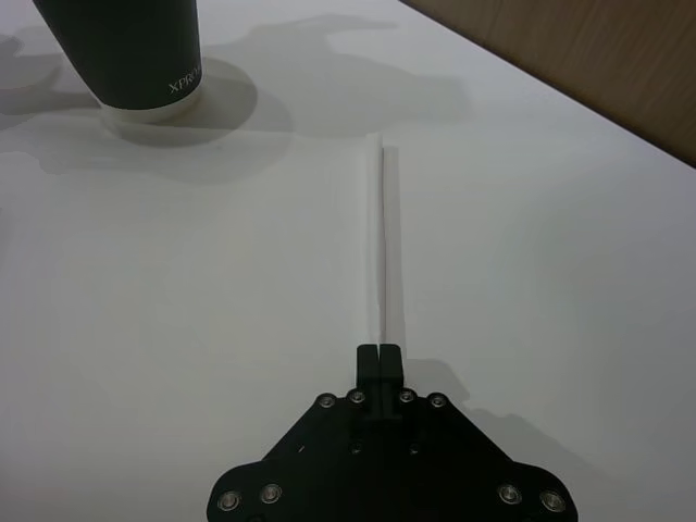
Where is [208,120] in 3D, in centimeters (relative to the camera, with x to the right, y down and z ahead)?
(-8.6, -8.6, 25.9)

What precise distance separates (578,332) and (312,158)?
0.17 m

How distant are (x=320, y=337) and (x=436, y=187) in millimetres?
114

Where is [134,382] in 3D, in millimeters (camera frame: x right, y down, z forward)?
(-86, 48, 168)

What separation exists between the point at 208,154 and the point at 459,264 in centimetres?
15.2

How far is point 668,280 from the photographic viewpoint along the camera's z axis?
221mm

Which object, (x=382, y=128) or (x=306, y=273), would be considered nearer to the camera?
(x=306, y=273)

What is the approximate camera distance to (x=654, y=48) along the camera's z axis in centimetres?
25.7

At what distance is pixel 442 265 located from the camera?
0.703ft

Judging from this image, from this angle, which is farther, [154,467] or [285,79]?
[285,79]

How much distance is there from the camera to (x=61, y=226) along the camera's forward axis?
0.21 m

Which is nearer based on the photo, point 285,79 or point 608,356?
point 608,356

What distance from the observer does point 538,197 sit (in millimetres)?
246

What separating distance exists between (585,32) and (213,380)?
1.016 ft

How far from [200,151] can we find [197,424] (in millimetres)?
152

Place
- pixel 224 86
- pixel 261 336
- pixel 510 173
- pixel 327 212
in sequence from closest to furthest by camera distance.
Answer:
pixel 261 336
pixel 327 212
pixel 510 173
pixel 224 86

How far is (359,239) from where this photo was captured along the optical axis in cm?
21.9

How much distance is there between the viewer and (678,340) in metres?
0.20

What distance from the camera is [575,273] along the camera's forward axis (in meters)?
0.22

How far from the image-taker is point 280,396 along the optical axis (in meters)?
0.17

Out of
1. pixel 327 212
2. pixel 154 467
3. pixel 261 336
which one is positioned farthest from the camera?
pixel 327 212

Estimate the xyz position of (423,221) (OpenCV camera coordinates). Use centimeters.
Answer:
(3.9, -2.1, 22.9)
